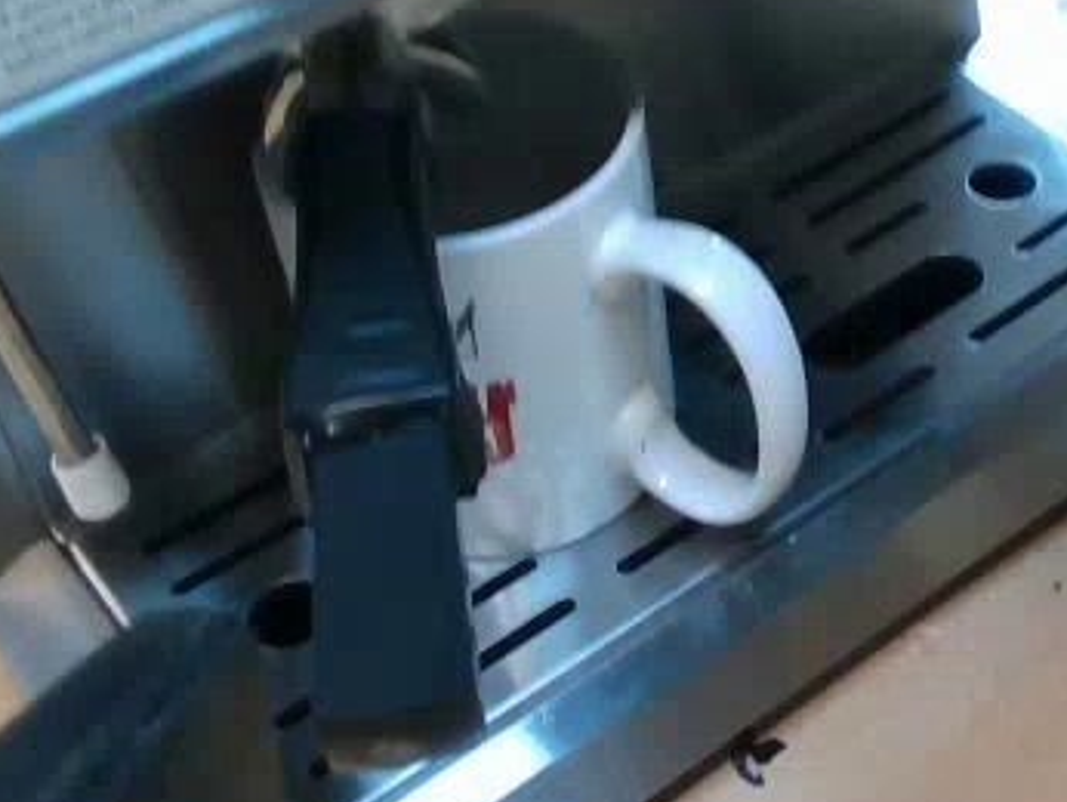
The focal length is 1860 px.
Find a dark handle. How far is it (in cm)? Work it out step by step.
Location: (380, 417)
Endpoints: (287, 443), (480, 424)
Size in pixels = sqrt((480 - 287)^2 + (443 - 424)^2) = 194 px
Physical size ≈ 2.7 cm
Distance = focal length * physical size / size in pixels = 1860 * 2.7 / 194 = 25.9 cm
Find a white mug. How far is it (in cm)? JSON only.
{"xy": [559, 257], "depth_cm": 36.6}
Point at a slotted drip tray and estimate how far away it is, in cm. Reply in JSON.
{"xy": [935, 239], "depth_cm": 49.4}
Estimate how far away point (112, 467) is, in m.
0.399
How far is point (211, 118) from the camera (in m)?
0.393
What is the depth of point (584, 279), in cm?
37.3
